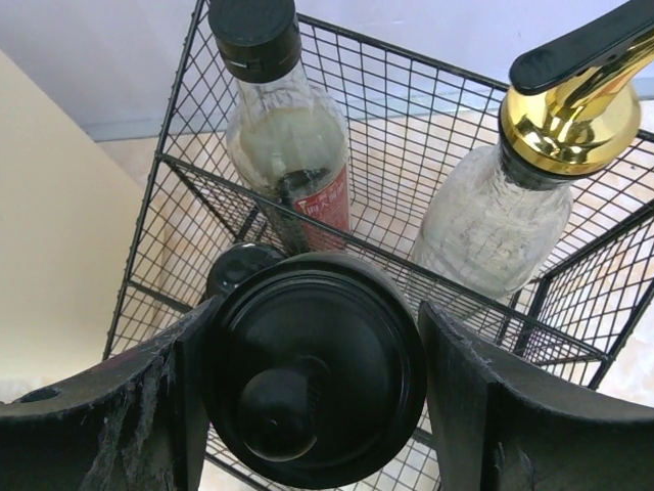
Looking at this photo, what's the depth of the black-lidded jar at (x=309, y=358) (inches)? Roughly is fine. Spell it out.
Answer:
four inches
The surface at (x=399, y=33) or the surface at (x=314, y=154), farther from camera?
Answer:
the surface at (x=399, y=33)
Work out whether the surface at (x=648, y=93) or the surface at (x=220, y=349) is the more distant one.
Answer:
the surface at (x=648, y=93)
I'd like the distance from the camera to the surface at (x=81, y=25). (Unit: inches) Roughly is fine. Spell it out.
Answer:
fifteen inches
The black-lidded jar at (x=309, y=358) is how far from the surface at (x=81, y=25) (inches)? Roughly is fine. Spell it out.
Answer:
sixteen inches
Between the surface at (x=563, y=27) and the surface at (x=399, y=33), what's the distance (inches)? Roughly is fine. Spell it out.
Answer:
six inches
Depth reading at the surface at (x=605, y=174) (inches)? Roughly is fine. Spell it out.
Answer:
seventeen inches
Estimate depth: the surface at (x=563, y=27). (Unit: inches) Roughly is fine. Spell it out.
Answer:
fifteen inches
